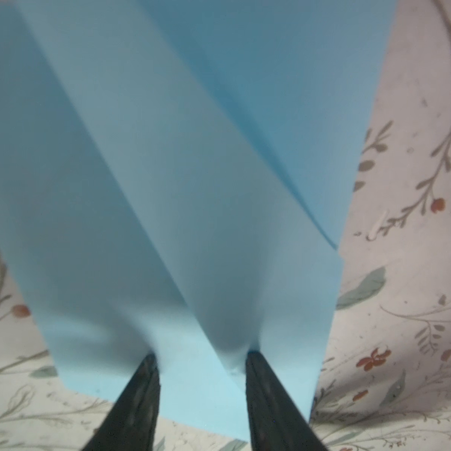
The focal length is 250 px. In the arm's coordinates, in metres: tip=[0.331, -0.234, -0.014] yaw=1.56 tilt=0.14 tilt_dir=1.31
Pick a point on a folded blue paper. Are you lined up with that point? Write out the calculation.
Folded blue paper: pixel (157, 175)
Where the gripper would land: (201, 358)
Offset right in the picture ≈ -0.011 m
Offset up in the picture ≈ 0.070 m
Picture right, in the arm's axes = (cos(yaw), sin(yaw)) = (cos(1.56), sin(1.56)) = (0.011, 1.000)
Picture up, in the arm's axes = (-sin(yaw), cos(yaw)) = (-1.000, 0.011)
Move = offset right · picture right + offset up · picture up = -0.011 · (0.011, 1.000) + 0.070 · (-1.000, 0.011) = (-0.070, -0.010) m
Goal = tip + move = (0.331, -0.234) + (-0.070, -0.010) = (0.261, -0.244) m
Length of the move = √((-0.070)² + (-0.010)²) = 0.071 m
Lined up (within 0.02 m)? 0.071 ≥ 0.02, so no
